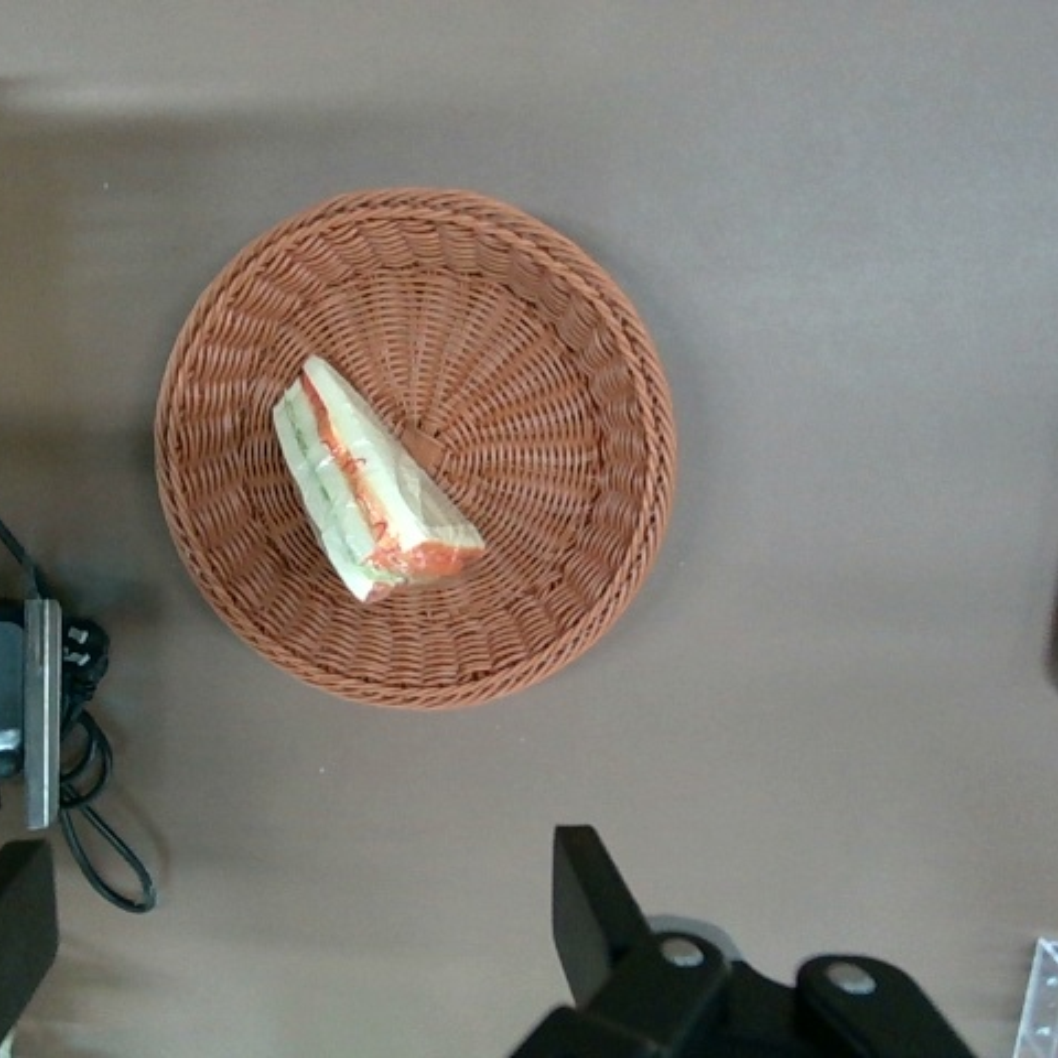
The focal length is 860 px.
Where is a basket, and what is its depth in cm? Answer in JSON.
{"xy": [602, 554], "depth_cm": 49.7}
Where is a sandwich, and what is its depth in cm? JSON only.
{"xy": [371, 486], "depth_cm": 43.6}
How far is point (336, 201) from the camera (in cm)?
44.8
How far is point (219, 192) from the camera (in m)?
0.504
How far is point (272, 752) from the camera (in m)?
0.596
